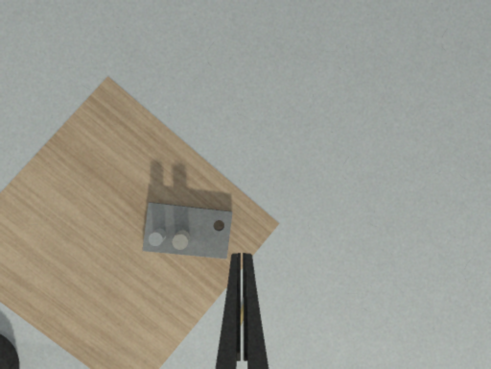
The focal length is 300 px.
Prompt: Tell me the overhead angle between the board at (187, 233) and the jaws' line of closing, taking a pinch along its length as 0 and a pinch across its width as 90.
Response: Around 7 degrees.

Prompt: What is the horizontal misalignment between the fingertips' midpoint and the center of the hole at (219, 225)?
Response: Around 2.1 centimeters.

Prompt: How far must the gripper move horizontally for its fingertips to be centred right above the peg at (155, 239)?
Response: Around 7.8 centimeters.

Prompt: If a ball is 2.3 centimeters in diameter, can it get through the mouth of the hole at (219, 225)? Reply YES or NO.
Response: NO.

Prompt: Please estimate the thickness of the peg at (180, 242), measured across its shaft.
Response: Around 1.7 centimeters.

